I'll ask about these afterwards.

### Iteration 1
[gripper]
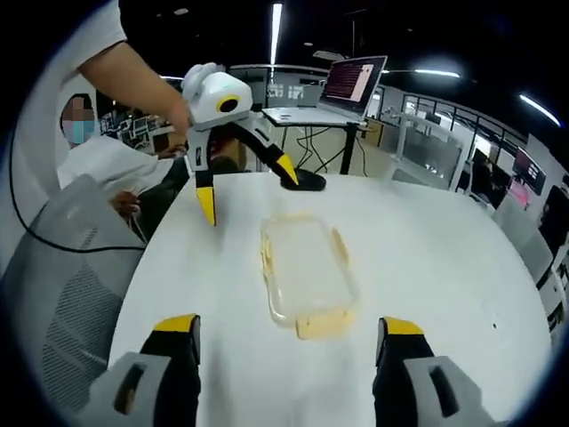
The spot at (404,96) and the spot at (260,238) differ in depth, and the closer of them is the spot at (260,238).

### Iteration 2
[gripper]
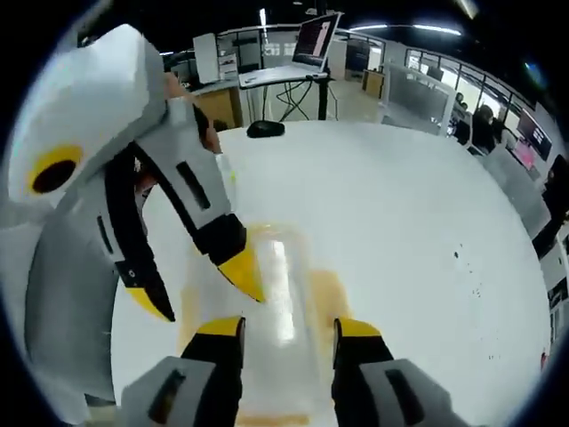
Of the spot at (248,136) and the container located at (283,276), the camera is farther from the spot at (248,136).
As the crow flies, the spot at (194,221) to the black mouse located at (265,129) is 43cm.
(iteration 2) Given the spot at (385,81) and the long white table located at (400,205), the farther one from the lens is the spot at (385,81).
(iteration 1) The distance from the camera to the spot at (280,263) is 24cm.
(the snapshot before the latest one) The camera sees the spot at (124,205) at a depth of 45cm.
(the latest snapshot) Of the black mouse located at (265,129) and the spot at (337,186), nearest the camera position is the spot at (337,186).
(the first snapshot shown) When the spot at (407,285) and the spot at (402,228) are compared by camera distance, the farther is the spot at (402,228).
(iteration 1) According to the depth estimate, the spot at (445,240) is 29cm from the camera.
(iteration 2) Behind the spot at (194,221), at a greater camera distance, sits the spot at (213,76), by 127cm.
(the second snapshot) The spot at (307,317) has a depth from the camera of 19cm.
